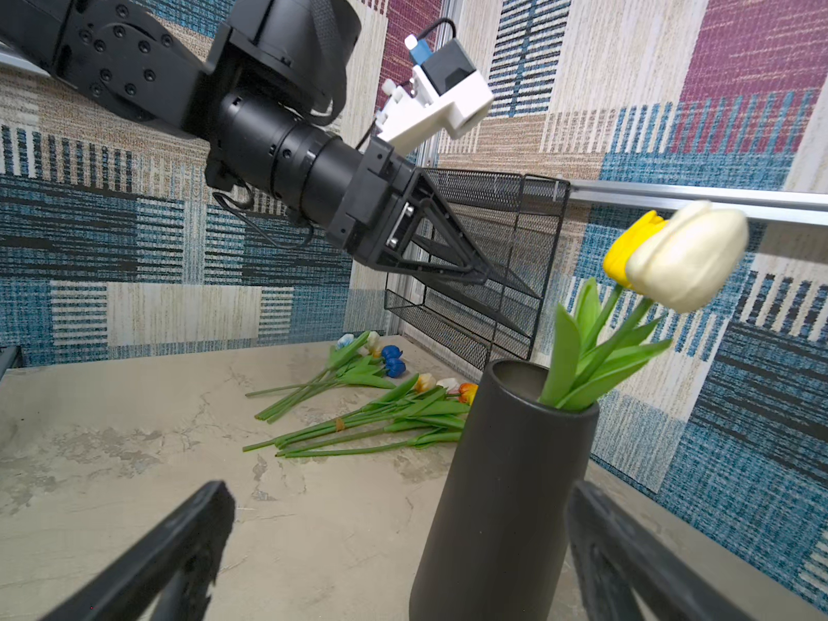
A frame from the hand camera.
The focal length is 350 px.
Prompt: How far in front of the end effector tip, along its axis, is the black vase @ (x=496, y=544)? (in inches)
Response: Roughly 2.7 inches.

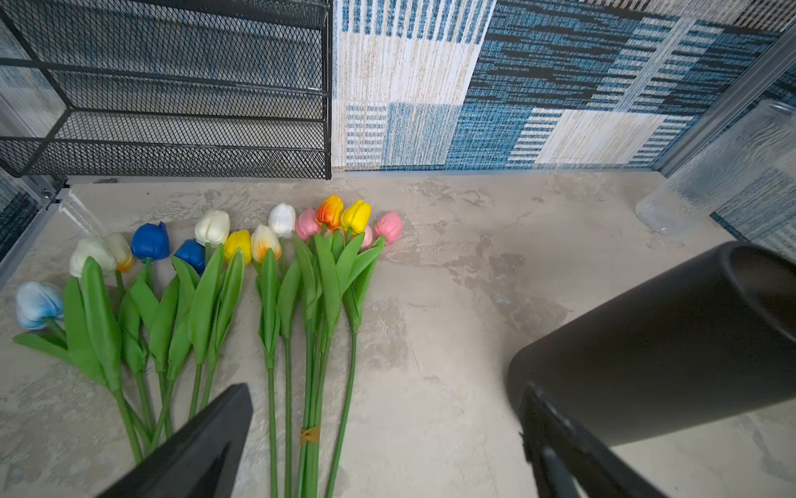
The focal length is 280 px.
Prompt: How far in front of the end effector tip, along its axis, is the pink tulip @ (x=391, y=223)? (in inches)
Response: Roughly 11.5 inches.

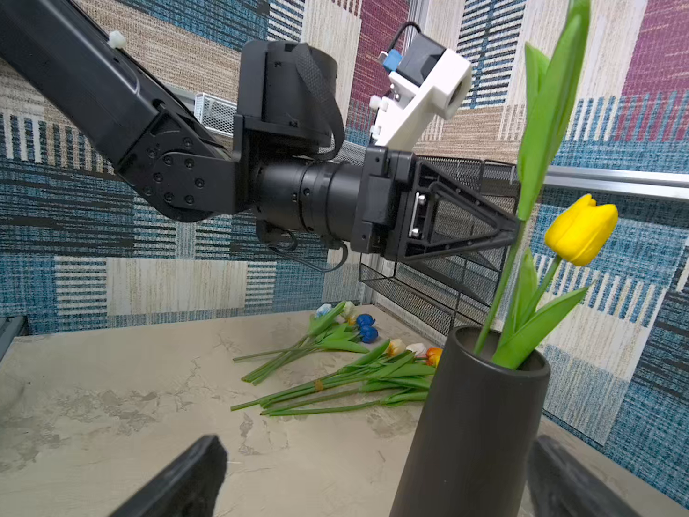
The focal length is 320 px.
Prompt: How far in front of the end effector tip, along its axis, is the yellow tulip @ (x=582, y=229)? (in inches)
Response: Roughly 5.4 inches.

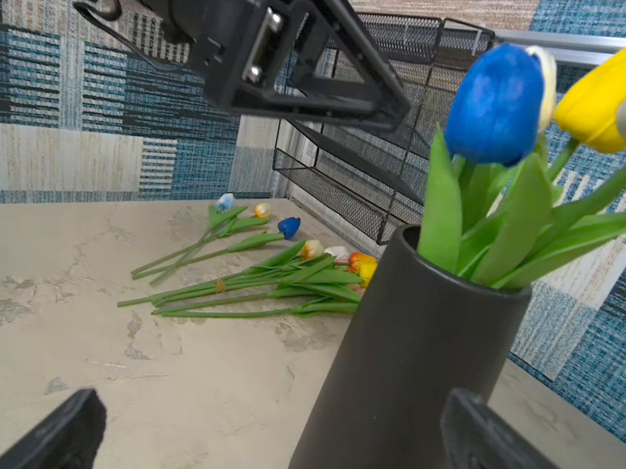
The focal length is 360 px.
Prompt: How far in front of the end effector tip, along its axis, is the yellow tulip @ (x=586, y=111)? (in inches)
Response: Roughly 4.1 inches.

